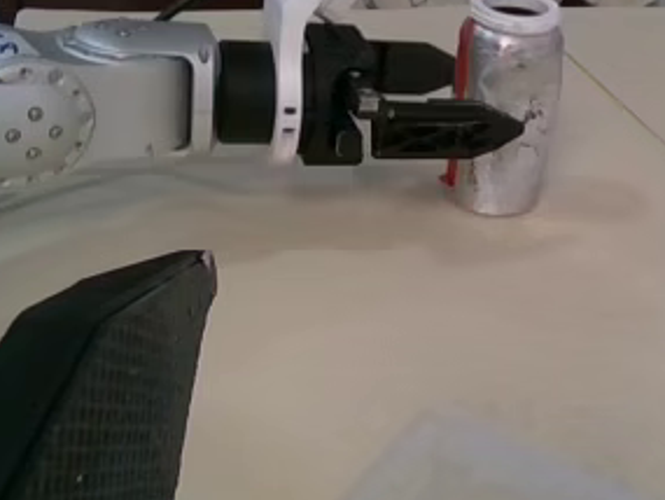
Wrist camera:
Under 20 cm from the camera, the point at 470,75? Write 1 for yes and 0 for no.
0
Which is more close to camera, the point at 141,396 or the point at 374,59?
The point at 141,396.
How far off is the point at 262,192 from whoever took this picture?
47.9 cm.
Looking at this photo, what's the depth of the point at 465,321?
39.4 cm.
